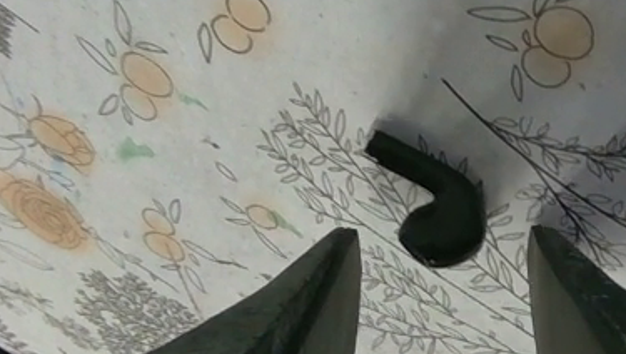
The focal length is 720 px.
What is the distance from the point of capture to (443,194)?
143 millimetres

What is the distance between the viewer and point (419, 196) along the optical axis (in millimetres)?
153

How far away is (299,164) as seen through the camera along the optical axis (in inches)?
6.48

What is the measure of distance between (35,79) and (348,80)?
0.087 metres

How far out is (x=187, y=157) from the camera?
0.594 ft

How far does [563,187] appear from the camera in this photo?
0.134 meters

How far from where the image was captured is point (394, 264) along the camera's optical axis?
17.3 cm

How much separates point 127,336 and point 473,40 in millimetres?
183

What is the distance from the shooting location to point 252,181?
0.176 metres

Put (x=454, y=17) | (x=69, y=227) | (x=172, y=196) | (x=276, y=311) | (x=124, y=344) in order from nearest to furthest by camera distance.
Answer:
(x=276, y=311), (x=454, y=17), (x=172, y=196), (x=69, y=227), (x=124, y=344)

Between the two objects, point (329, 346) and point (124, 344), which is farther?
point (124, 344)

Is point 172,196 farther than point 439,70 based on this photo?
Yes

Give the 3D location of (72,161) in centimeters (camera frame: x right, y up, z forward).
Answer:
(-6.2, 0.4, 20.5)

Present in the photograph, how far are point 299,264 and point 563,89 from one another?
0.054 metres

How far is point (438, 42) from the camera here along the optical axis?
12.6cm

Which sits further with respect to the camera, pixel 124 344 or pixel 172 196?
pixel 124 344

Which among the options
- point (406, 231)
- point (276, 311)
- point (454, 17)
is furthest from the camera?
point (406, 231)

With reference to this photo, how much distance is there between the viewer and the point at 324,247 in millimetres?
131

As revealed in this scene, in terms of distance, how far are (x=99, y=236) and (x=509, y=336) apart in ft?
0.404

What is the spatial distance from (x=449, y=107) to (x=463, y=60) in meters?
0.011

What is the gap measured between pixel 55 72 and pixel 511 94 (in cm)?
11.1

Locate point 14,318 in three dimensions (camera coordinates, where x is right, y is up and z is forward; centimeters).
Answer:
(-10.9, -5.2, 29.4)

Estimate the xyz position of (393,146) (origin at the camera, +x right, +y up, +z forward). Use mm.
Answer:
(16, 6, 145)
